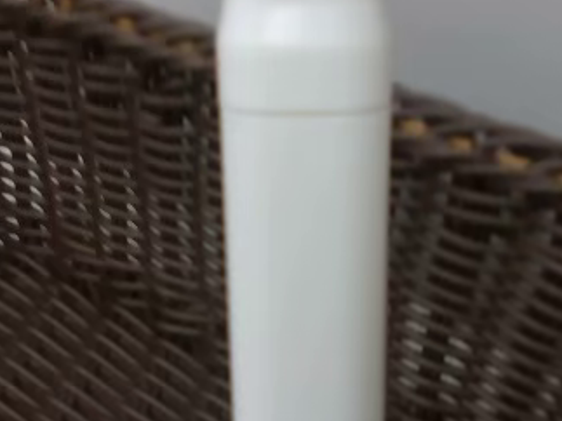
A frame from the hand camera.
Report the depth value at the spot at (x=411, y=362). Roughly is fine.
26 cm

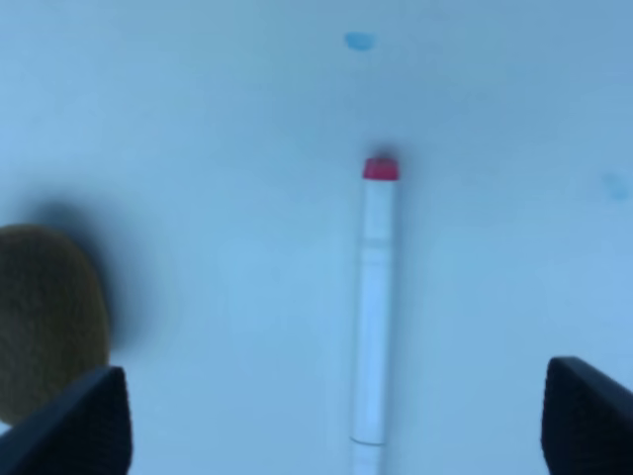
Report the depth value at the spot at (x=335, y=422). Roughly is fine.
28 cm

